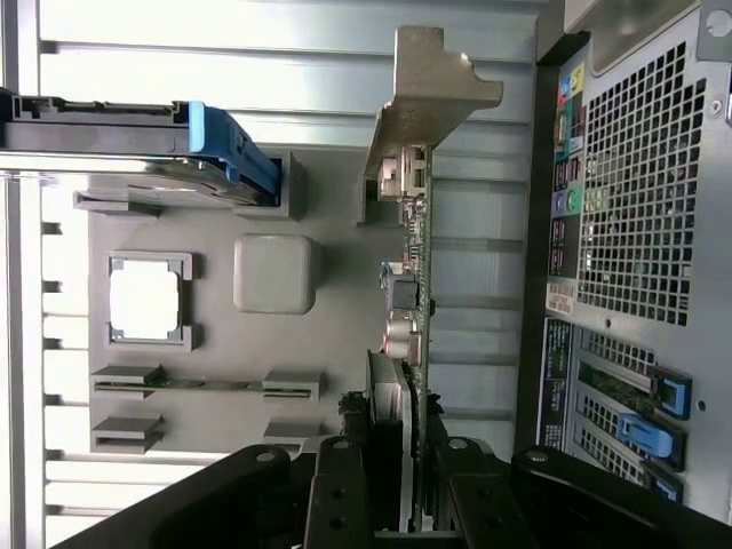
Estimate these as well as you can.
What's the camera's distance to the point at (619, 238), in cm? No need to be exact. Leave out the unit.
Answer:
21
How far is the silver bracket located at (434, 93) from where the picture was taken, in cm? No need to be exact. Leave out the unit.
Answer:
9
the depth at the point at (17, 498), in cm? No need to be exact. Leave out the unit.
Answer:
32
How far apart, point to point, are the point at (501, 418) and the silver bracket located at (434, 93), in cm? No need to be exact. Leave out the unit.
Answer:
27
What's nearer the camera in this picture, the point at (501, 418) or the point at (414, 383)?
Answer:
point at (414, 383)
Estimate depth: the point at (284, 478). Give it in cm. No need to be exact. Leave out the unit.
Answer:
10
